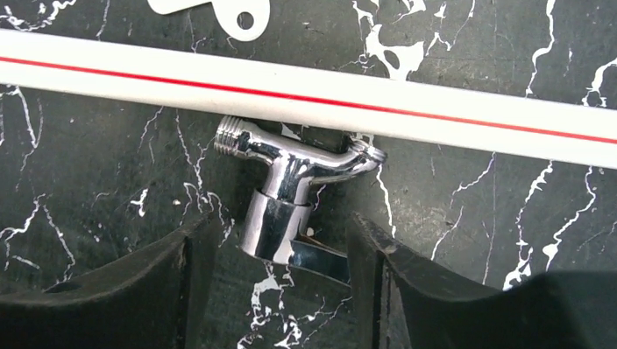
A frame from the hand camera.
If you measured from the camera, would point 64,236 or point 448,52 be closer? Use a full sentence.
Comparing point 64,236 with point 448,52, the nearer to the camera is point 448,52.
How far away does point 246,16 sit from the point where this was shot? Use a full sentence.
Point 246,16 is at a depth of 0.174 metres.
Estimate how far from the lens point 347,37 is. Use a full sentence.
The camera sees point 347,37 at a depth of 0.174 metres.
So how far is point 64,236 from point 173,116? Tell me briefly.
Straight-line distance, point 64,236 to point 173,116: 0.096 metres.
the depth at point 173,116? Use a full sentence.
The depth of point 173,116 is 0.188 metres.
Camera distance of point 313,187? Use a full sentence.
The picture puts point 313,187 at a depth of 0.190 metres.
Tell me how far into the scene point 70,75 sits, measured from the camera. Use a full sentence.
Point 70,75 sits 0.161 metres from the camera.
Estimate the real-world distance between point 448,52 and point 347,37. Use a full sentence.
distance from point 448,52 to point 347,37 is roughly 0.046 metres
